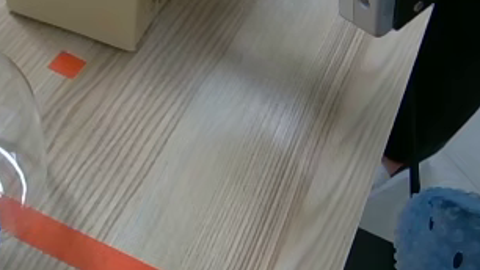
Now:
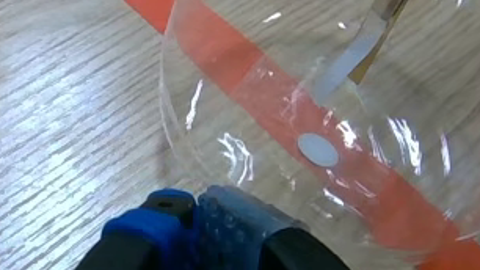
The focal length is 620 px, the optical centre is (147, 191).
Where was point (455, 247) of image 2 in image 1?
[38, 222]
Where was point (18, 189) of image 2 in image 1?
out of view
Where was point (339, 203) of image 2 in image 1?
out of view
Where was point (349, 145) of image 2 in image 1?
out of view
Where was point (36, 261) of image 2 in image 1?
out of view
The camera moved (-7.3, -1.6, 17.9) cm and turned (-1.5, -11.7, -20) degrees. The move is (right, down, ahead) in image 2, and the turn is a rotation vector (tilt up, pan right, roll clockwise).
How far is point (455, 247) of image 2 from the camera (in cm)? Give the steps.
In image 1: (38, 222)
Lens distortion: small
With the camera's turn undone = (38, 222) rotated by (1.5, 11.7, 20) degrees = (162, 189)
Disparity in x = 162 − 455 = -293 px
Pixels from centre = 162 − 147 = 15 px
Depth = (focal length × move right − pixels from centre × move ahead) / disparity = (620 × (-7.3) − 15 × 17.9) / (-293) = (-4526 − 268.5) / (-293) = -4794.5 / (-293) = 16.4 cm
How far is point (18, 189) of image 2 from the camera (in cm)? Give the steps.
In image 1: out of view, so can't triangulate
Depth by eye ≈ 16.2 cm
